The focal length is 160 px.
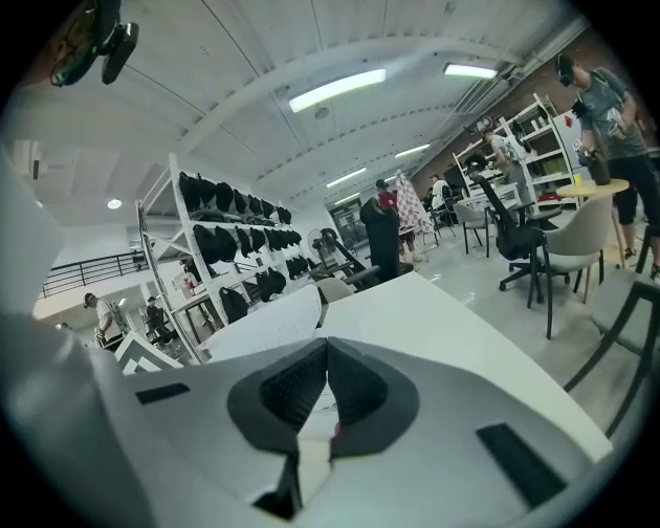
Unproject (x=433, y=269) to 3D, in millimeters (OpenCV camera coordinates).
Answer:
(1491, 88, 2055)

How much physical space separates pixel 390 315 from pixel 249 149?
285.1cm

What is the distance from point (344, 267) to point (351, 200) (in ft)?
11.45

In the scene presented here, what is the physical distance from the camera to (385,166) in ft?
13.05

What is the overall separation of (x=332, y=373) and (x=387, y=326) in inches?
9.82

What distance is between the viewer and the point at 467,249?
190.2 cm

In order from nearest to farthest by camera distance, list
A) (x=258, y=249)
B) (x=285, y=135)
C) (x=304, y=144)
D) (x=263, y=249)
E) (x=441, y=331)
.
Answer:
(x=441, y=331) → (x=258, y=249) → (x=263, y=249) → (x=285, y=135) → (x=304, y=144)

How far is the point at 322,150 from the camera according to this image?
9.294 ft

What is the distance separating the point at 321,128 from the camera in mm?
2162

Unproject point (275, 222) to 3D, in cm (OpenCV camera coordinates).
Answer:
(-80.2, -60.4, 218.8)

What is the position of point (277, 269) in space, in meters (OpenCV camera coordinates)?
(-0.538, 0.060, 1.559)

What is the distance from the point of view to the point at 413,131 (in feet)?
9.84

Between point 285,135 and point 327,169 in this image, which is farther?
point 327,169

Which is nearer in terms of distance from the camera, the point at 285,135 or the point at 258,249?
the point at 258,249

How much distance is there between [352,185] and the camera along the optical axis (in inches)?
165.69

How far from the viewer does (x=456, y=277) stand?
159.7 cm

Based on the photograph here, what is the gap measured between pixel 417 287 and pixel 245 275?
42.68 inches

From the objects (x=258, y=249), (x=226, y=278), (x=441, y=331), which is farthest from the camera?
(x=258, y=249)

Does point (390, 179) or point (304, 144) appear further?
point (390, 179)

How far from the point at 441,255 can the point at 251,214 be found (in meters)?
2.87

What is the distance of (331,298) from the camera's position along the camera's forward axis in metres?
0.79

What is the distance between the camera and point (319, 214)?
14.342ft

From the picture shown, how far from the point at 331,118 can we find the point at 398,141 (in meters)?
2.44
